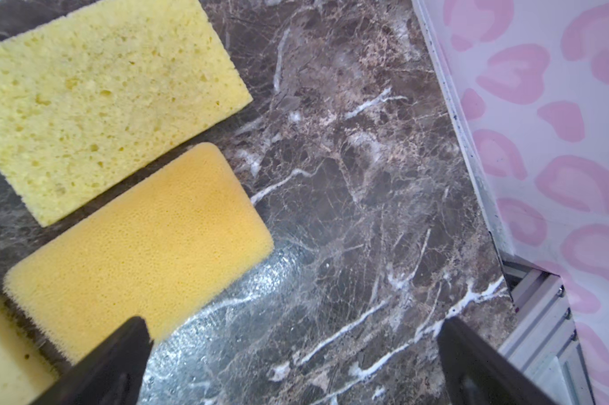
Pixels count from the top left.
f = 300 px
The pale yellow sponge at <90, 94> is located 144 millimetres from the end effector's fingertips.
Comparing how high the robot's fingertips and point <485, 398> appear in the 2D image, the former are higher.
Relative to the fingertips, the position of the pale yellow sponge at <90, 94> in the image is higher.
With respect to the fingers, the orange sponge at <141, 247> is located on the left.
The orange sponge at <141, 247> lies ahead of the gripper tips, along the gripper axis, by 52 millimetres.
